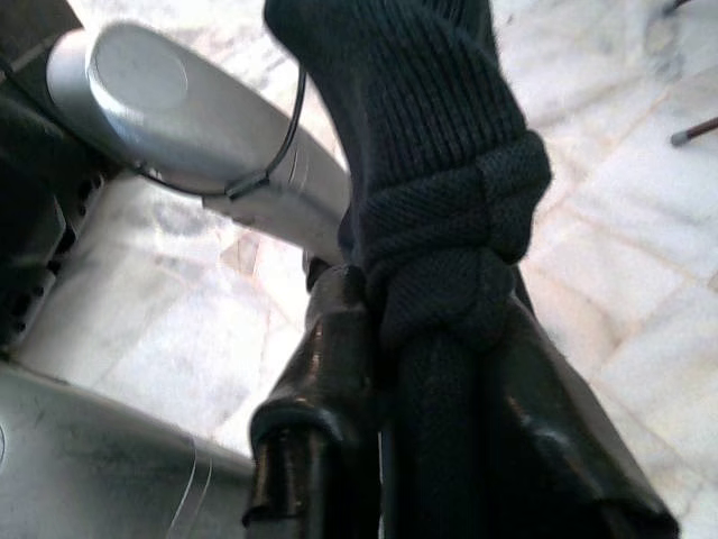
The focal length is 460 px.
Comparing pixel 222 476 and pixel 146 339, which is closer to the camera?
pixel 222 476

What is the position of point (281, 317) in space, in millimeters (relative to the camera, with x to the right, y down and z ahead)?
(-158, 108, 910)

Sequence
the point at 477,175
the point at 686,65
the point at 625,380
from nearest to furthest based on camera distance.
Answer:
1. the point at 477,175
2. the point at 625,380
3. the point at 686,65

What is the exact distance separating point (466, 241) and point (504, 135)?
0.016 meters

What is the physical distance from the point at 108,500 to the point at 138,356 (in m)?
0.766

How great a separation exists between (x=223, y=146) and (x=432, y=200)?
0.850ft

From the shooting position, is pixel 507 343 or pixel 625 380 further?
pixel 625 380

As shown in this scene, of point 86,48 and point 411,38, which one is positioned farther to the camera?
point 86,48

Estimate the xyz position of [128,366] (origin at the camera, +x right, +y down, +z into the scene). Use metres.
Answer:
(-0.464, 0.206, 0.903)

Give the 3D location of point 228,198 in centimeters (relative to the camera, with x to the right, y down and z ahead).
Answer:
(-9.2, -4.6, 31.7)

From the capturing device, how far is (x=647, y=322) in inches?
31.12

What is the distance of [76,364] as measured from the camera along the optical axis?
0.922 meters

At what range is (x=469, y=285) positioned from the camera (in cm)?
6.4

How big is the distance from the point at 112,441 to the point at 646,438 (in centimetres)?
77.7

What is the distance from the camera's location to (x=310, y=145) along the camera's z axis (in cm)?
35.2

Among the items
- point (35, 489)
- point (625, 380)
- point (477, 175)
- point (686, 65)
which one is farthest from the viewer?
point (686, 65)

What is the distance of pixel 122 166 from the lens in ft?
0.959

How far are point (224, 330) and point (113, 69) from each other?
2.305ft

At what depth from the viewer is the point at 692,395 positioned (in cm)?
72.6

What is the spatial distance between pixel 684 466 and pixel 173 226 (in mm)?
1060

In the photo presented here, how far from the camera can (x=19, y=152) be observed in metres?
0.240

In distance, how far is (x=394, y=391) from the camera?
2.60 inches

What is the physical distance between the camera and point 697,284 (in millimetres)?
802
